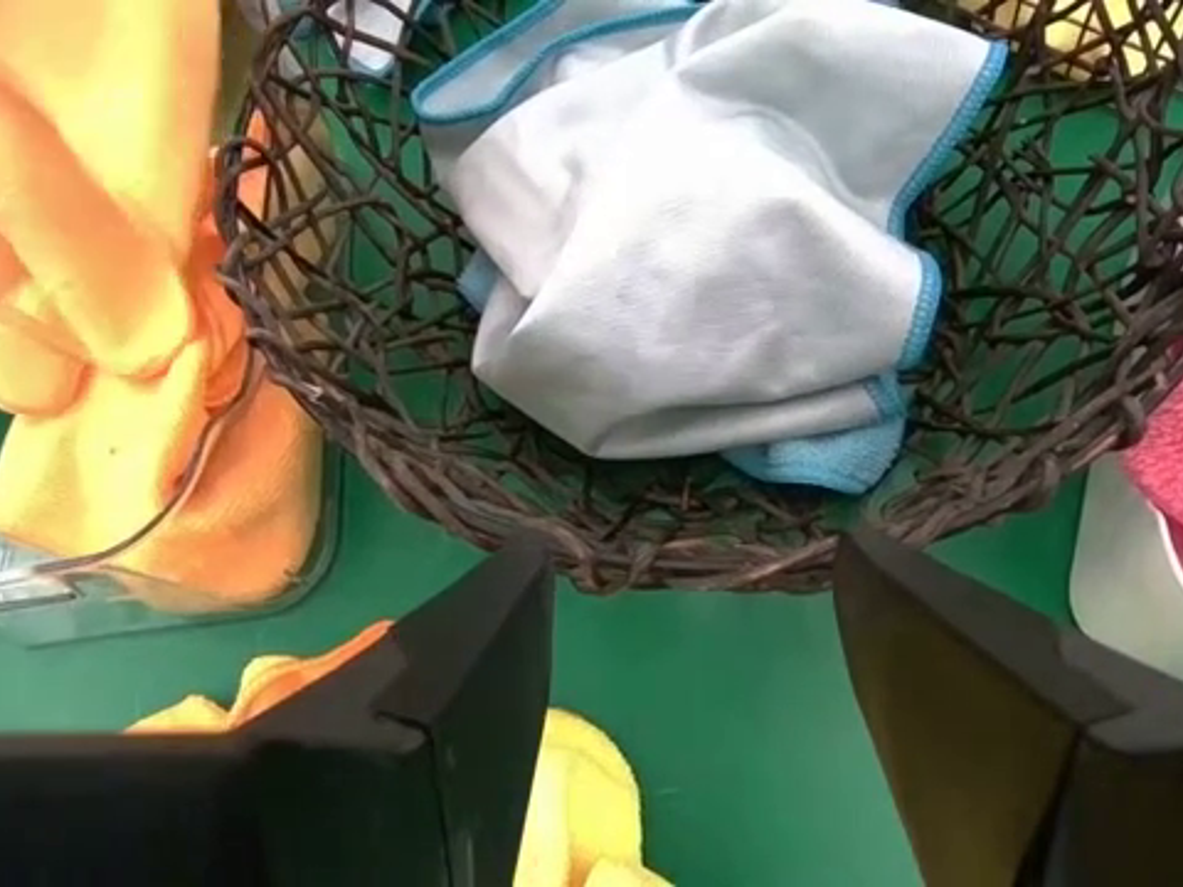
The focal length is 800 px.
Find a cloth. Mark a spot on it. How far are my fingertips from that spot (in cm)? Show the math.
Where the fingertips would meet: at (691, 580), depth ≈ 10.9 cm
Cloth: at (683, 198), depth ≈ 24.4 cm
Forward = object depth - fingertip depth = 24.4 - 10.9 = 13.5 cm
Right of the fingertips ≈ 1.1 cm
Down from the fingertips ≈ -9.4 cm
Straight-line distance = √(forward² + right² + down²) = √(13.5² + 1.1² + (-9.4)²) = 16.5 cm
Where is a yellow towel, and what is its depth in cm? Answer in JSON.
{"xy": [580, 851], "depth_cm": 21.4}
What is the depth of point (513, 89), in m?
0.302
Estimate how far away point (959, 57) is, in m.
0.245
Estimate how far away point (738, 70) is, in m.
0.260
